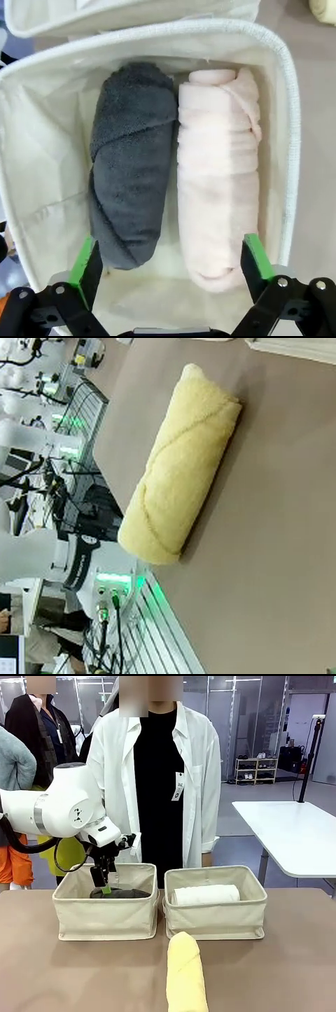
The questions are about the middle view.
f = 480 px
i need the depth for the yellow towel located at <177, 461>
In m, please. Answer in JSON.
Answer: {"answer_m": 0.530}
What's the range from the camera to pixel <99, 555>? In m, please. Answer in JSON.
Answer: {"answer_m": 1.081}
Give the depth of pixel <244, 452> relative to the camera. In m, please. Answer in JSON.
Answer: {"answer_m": 0.515}
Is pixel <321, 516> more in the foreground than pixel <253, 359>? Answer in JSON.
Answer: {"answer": true}
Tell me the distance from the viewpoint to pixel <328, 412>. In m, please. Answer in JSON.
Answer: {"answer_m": 0.401}
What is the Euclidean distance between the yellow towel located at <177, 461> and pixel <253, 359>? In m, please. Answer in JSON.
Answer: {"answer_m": 0.158}
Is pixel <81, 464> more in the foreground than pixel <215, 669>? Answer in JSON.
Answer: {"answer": false}
